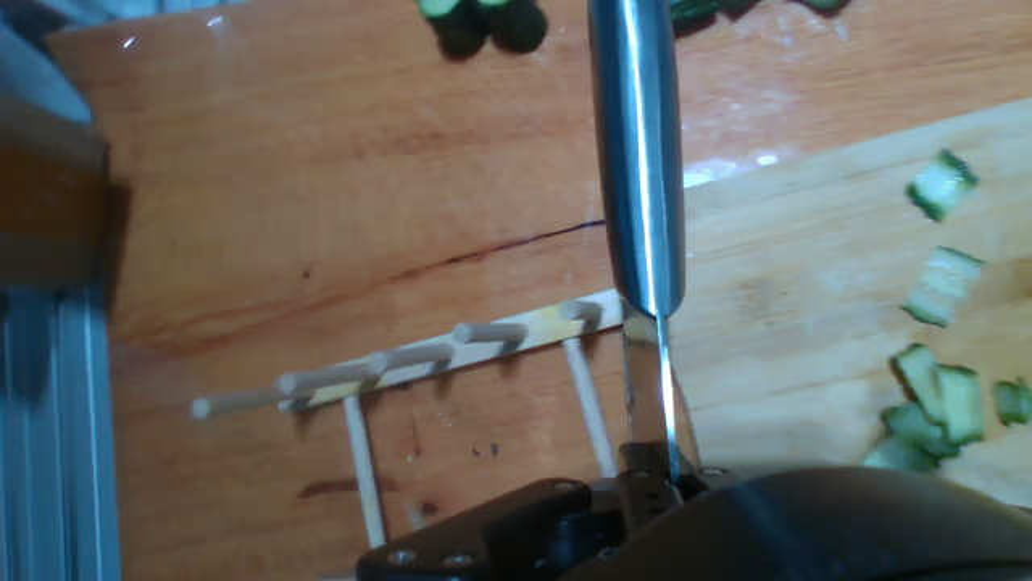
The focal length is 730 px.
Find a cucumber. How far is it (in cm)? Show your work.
Pixel: (944, 184)
Opposite edges: (922, 208), (963, 163)
Span in pixels = √((963 - 922)² + (208 - 163)²) = 61 px
True span ≈ 2.9 cm
Distance from the camera = focal length · true span / span in pixels = 730 · 2.9 / 61 = 34.7 cm
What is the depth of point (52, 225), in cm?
40.8
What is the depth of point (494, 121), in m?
0.408
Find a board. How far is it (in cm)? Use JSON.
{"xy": [811, 236], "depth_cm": 35.3}
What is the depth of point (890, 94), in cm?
36.9
